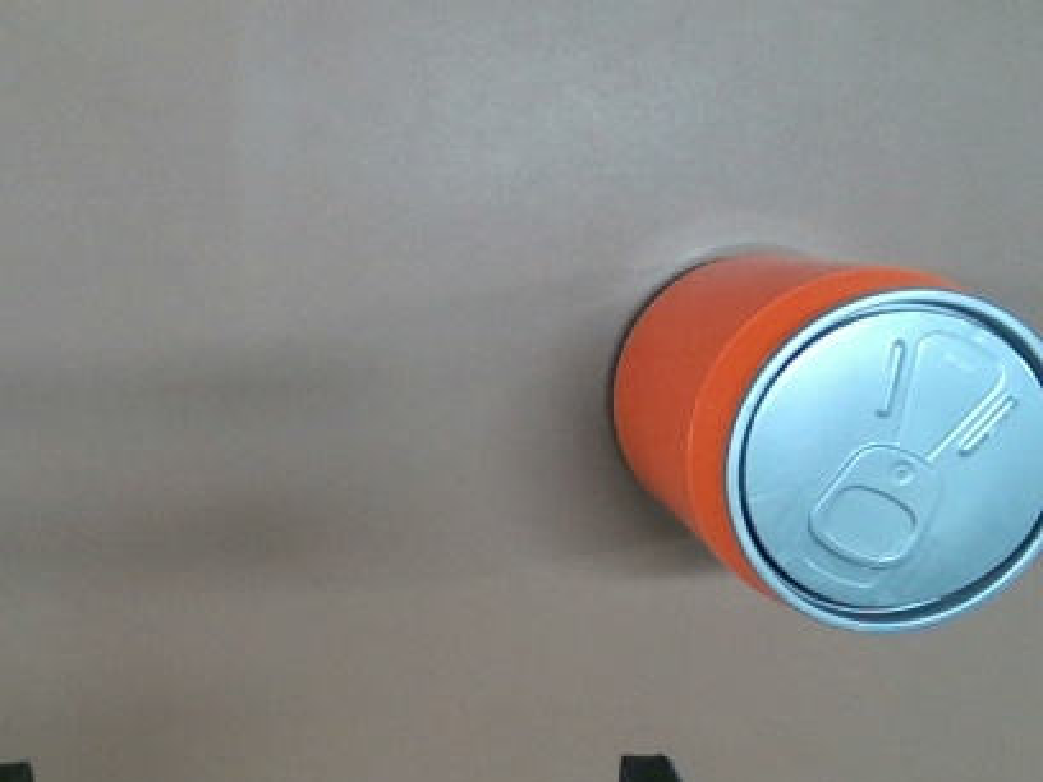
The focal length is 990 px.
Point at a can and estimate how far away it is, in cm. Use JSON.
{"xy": [857, 428], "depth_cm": 45.8}
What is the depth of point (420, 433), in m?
0.661
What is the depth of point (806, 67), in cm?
61.5
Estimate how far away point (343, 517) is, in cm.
67.3
